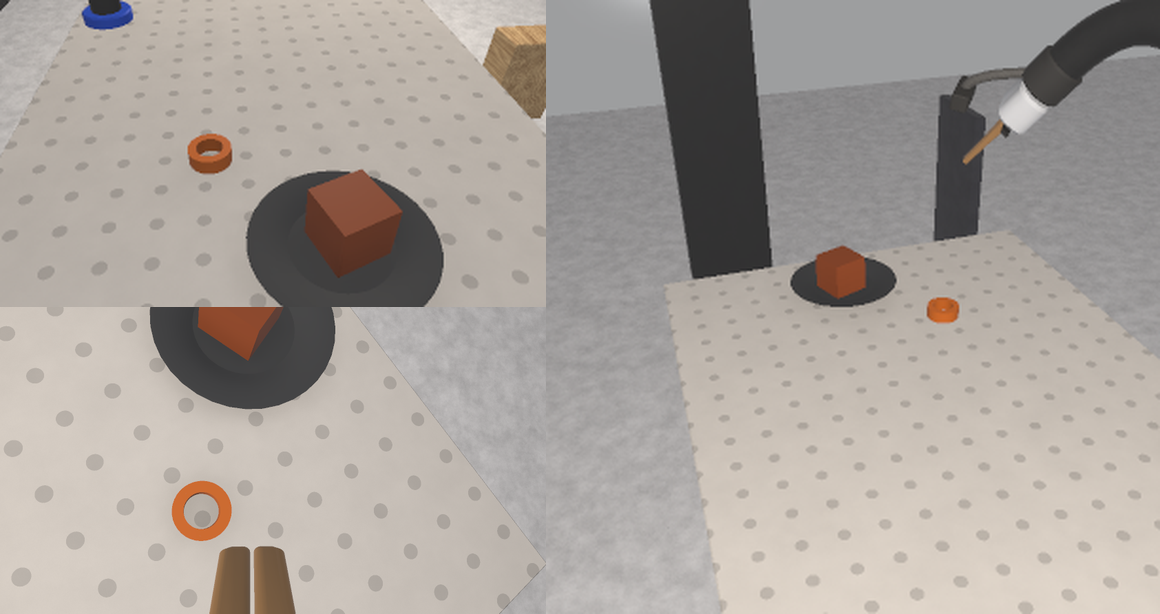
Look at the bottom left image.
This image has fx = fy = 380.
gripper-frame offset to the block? It needs 7mm left, 13mm up and 276mm forward.
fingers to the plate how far My estimate: 307mm.
